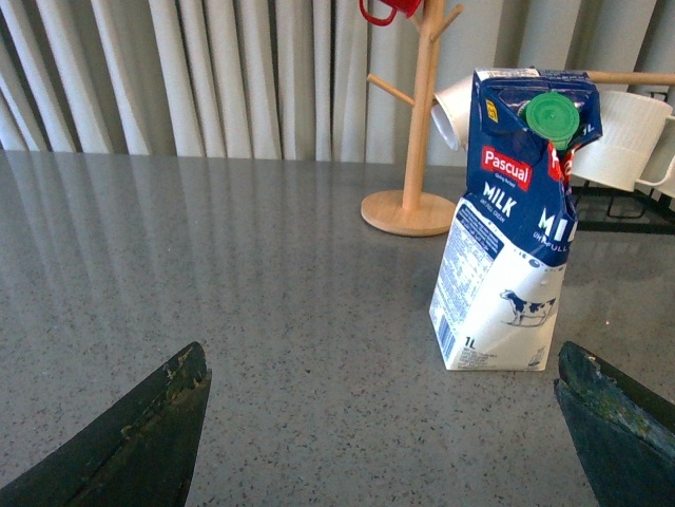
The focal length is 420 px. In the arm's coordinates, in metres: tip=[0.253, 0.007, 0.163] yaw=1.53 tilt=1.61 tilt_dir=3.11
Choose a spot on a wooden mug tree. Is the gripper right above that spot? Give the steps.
Wooden mug tree: pixel (422, 117)
Spot straight below the gripper: below the picture
Error right in the picture ≈ 0.084 m
Error up in the picture ≈ 0.401 m
Picture right, in the arm's axes = (cos(yaw), sin(yaw)) = (cos(1.53), sin(1.53)) = (0.041, 0.999)
Picture up, in the arm's axes = (-sin(yaw), cos(yaw)) = (-0.999, 0.041)
Move = error right × picture right + error up × picture up = 0.084 × (0.041, 0.999) + 0.401 × (-0.999, 0.041) = (-0.397, 0.100) m
Goal = tip + move = (0.253, 0.007) + (-0.397, 0.100) = (-0.144, 0.107) m
Distance to move = √((-0.397)² + 0.100²) = 0.409 m
Lined up (within 0.02 m)? 0.409 ≥ 0.02, so no
